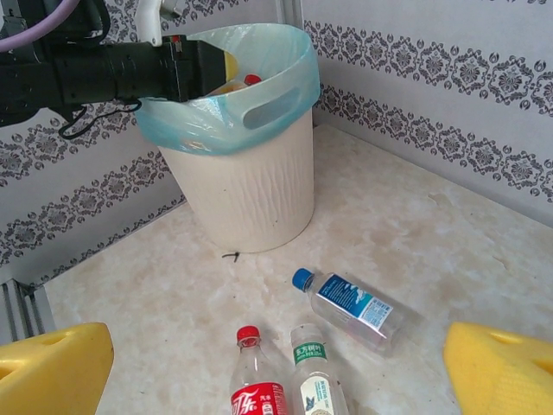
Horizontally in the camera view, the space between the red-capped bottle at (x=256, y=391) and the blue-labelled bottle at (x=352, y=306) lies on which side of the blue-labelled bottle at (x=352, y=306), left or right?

left

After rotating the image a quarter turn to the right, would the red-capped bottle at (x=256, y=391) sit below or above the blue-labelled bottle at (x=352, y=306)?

above

